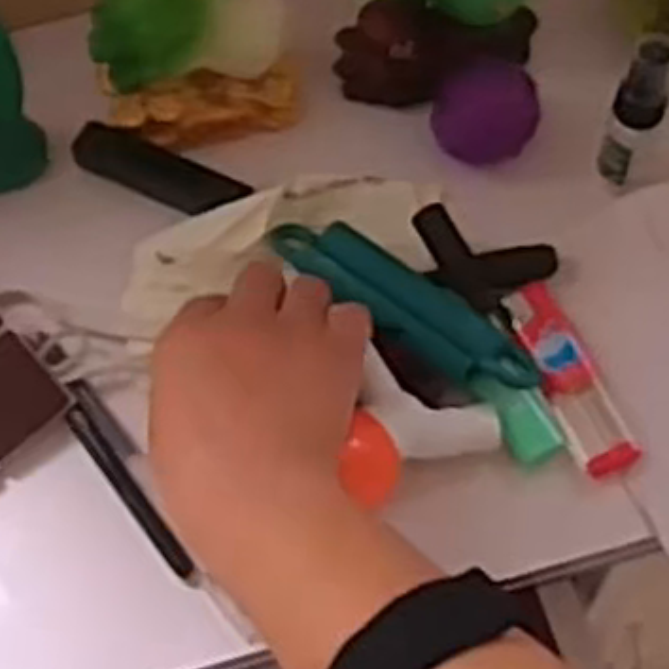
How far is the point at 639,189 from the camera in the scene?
0.597m

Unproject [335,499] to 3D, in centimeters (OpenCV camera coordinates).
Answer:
(0.0, 5.3, 44.4)

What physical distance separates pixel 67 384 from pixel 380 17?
217 mm

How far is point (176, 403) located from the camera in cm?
48.4

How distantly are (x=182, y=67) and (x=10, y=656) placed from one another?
0.257m

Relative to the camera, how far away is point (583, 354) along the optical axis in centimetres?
56.4

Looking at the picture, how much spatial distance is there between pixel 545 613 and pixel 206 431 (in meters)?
0.194

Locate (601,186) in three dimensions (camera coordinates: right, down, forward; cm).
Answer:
(11.7, -6.6, 60.0)

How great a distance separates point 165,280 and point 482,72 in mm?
168

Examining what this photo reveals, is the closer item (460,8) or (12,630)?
(12,630)

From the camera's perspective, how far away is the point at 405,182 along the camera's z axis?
0.603 m

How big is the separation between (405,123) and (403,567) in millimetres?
256

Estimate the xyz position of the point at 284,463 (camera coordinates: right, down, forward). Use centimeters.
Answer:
(-1.7, 4.3, 45.2)

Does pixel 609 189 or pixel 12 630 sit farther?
pixel 609 189

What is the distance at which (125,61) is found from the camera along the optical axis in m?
0.569

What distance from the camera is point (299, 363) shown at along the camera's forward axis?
484 millimetres

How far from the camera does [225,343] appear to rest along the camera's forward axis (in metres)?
0.493

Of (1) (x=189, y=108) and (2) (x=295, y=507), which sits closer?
(2) (x=295, y=507)

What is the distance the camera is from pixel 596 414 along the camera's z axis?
55.6cm

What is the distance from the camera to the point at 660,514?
1.785ft

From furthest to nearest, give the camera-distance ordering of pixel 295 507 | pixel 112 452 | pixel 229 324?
pixel 112 452
pixel 229 324
pixel 295 507

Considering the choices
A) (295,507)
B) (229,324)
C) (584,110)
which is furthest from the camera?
(584,110)

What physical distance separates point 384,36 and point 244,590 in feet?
0.923
